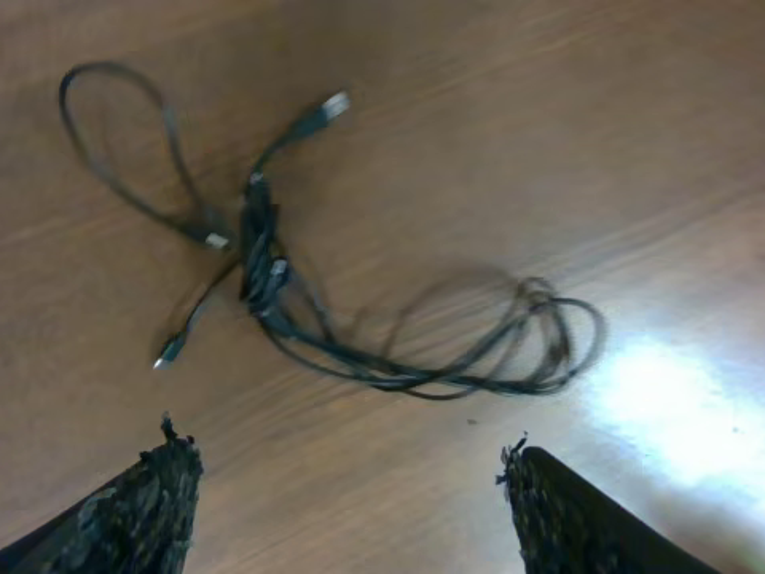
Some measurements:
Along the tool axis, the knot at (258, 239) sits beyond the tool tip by 25.3cm.
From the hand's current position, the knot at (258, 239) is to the left.
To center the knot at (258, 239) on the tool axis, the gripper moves 7.1cm to the left and 5.1cm down.
